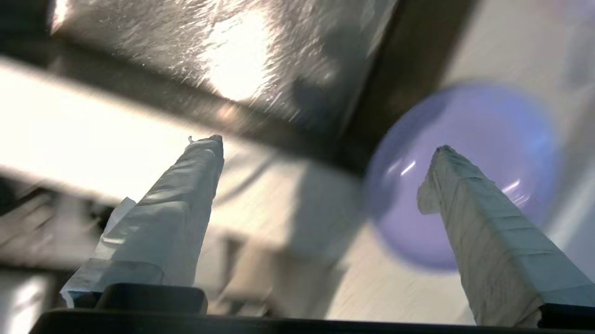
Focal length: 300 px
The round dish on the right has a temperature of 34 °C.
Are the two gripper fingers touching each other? No, they are apart.
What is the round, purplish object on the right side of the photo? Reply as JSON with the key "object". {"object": "plate"}
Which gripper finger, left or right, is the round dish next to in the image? The right finger
how far is it the lavender plate @ (488, 121) to point (345, 280)
Answer in millimeters. Digits only. 233
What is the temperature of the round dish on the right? The round dish on the right is at 34 °C.
